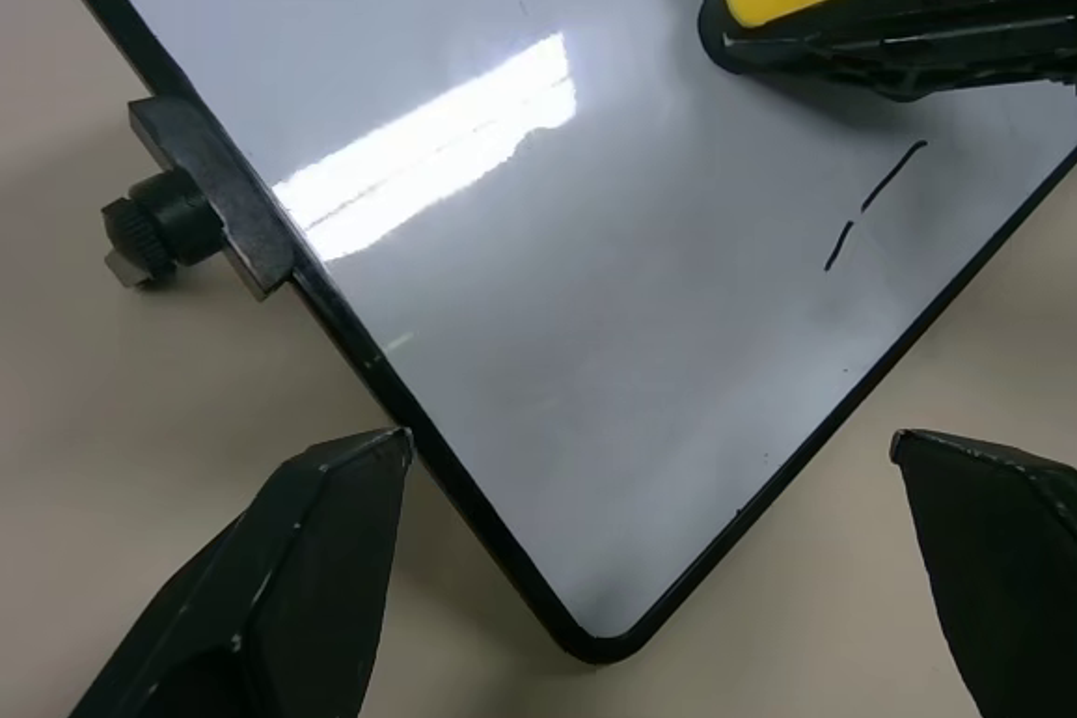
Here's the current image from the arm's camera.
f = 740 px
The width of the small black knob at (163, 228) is 15 millimeters.
